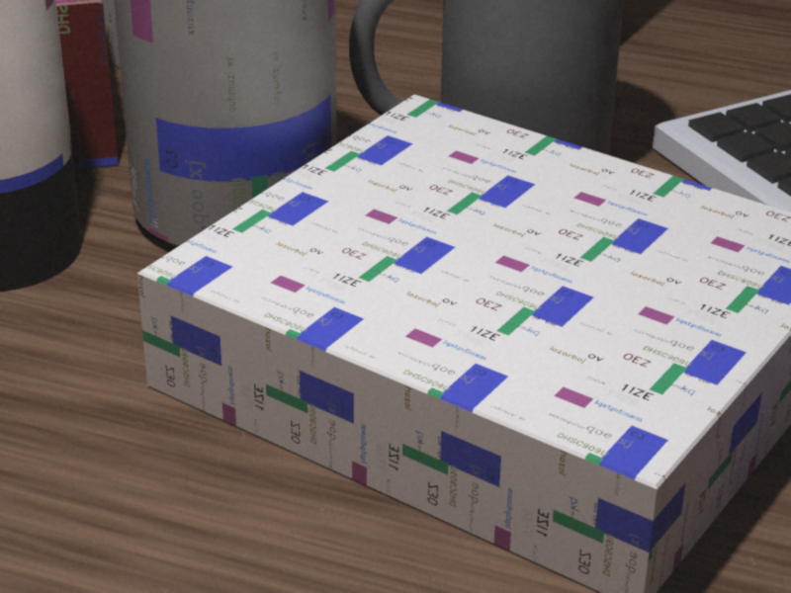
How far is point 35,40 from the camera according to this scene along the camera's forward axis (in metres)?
0.55

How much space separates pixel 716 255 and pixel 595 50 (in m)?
0.12

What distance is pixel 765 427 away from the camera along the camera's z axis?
1.648 feet

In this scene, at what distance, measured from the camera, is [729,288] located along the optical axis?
512 mm

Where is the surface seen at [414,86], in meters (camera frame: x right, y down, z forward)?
(0.009, -0.094, 0.732)

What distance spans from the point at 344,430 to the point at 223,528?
46 millimetres

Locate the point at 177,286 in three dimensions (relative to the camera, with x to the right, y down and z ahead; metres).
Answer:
(-0.068, -0.003, 0.509)

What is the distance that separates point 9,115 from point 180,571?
178 millimetres

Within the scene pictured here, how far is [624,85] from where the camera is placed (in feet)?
2.41

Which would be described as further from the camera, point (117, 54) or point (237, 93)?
point (117, 54)

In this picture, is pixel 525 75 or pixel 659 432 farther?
pixel 525 75

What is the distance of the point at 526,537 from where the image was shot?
18.44 inches

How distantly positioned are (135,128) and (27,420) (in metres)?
0.12

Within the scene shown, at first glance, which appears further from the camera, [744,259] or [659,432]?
[744,259]

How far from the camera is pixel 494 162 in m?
0.58

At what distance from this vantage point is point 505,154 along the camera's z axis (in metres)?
0.58

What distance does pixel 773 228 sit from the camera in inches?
21.35

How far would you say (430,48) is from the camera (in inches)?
30.12

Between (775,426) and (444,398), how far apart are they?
11.6 cm

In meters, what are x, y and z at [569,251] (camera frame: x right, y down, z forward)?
(0.056, -0.015, 0.529)

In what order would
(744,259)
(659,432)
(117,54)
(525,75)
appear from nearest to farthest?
1. (659,432)
2. (744,259)
3. (525,75)
4. (117,54)

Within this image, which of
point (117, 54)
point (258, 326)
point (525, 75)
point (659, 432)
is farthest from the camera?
point (117, 54)

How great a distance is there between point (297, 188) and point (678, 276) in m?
0.13
